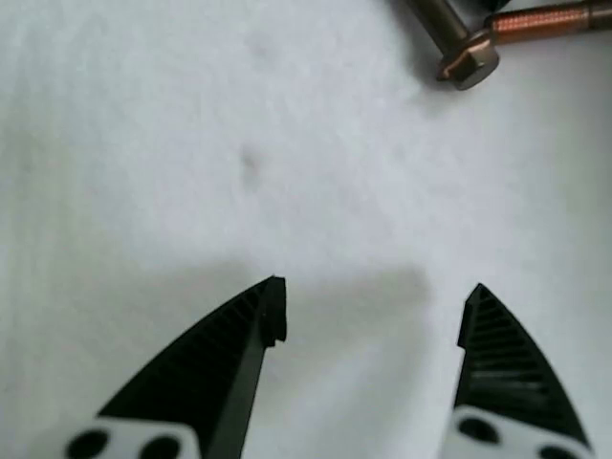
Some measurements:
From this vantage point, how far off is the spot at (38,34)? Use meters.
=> 0.169 metres
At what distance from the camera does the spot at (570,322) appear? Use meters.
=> 0.149 metres
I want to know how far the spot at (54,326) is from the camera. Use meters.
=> 0.156 metres
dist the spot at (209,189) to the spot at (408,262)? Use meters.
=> 0.077 metres
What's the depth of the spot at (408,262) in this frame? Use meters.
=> 0.154 metres
